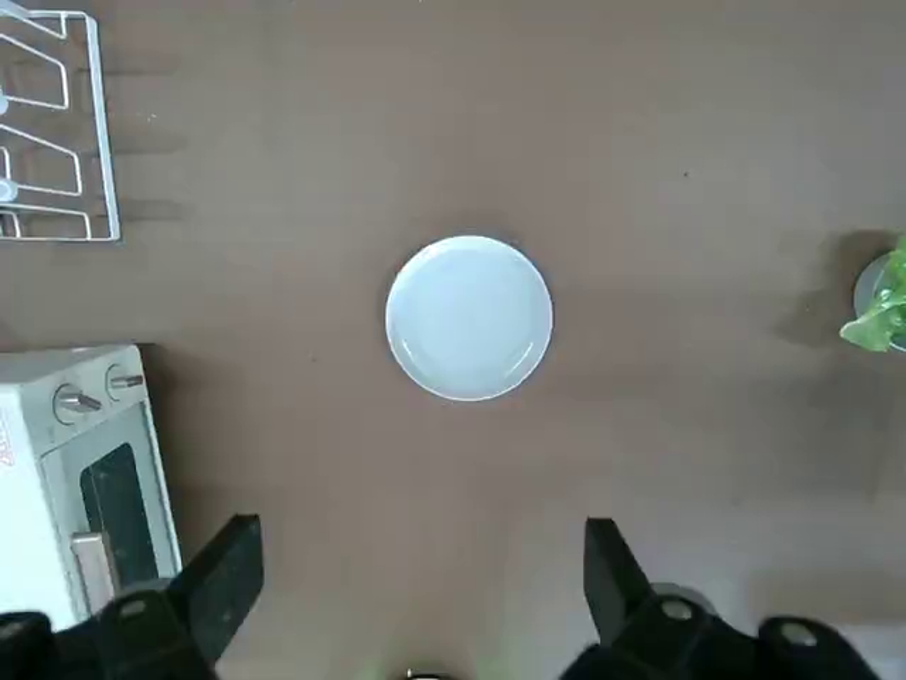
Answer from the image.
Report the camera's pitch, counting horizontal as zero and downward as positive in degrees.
80
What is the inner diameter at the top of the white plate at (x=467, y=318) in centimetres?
16.4
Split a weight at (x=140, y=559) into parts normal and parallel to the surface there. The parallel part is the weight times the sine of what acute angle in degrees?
85
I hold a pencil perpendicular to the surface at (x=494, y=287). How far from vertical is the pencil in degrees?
2
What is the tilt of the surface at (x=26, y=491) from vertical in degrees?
88
